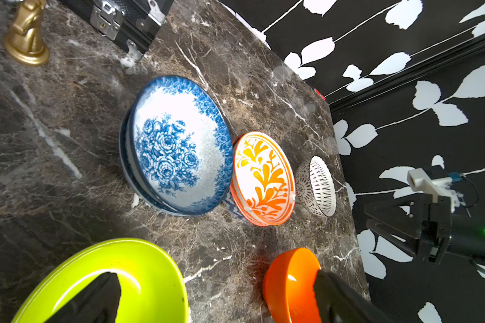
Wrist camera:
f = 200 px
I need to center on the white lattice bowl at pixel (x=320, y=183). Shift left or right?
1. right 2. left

1.

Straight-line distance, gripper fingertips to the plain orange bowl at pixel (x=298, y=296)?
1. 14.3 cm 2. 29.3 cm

2.

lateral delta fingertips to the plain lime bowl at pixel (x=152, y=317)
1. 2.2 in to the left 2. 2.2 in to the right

1.

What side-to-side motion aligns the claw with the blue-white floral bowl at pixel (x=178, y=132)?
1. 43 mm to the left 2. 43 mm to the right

1.

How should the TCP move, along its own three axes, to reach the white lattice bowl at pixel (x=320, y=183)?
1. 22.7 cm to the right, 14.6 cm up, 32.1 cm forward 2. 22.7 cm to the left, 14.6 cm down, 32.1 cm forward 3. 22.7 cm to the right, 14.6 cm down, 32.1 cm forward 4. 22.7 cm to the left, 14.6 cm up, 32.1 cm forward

3.

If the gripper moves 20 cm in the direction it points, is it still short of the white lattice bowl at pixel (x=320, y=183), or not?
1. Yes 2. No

1.

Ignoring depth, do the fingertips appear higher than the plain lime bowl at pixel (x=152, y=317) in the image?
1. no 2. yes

2.

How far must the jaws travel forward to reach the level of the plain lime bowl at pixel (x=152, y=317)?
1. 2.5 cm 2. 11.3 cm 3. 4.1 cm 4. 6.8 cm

3.

